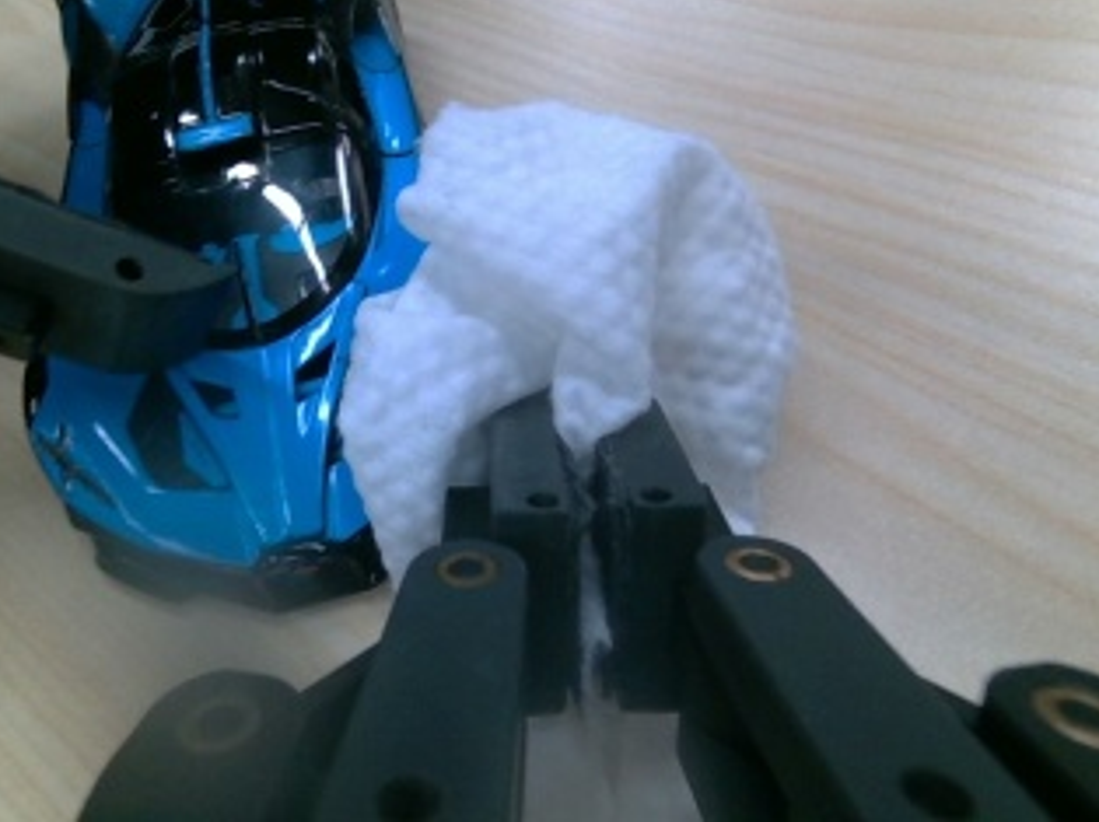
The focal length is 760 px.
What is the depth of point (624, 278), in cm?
7.6
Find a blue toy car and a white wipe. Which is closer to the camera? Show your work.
Blue toy car: at (243, 106), depth ≈ 12.0 cm
White wipe: at (600, 288), depth ≈ 7.5 cm
Depths: 7.5 < 12.0
Answer: white wipe
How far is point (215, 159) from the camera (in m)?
0.117
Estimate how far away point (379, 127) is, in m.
0.124
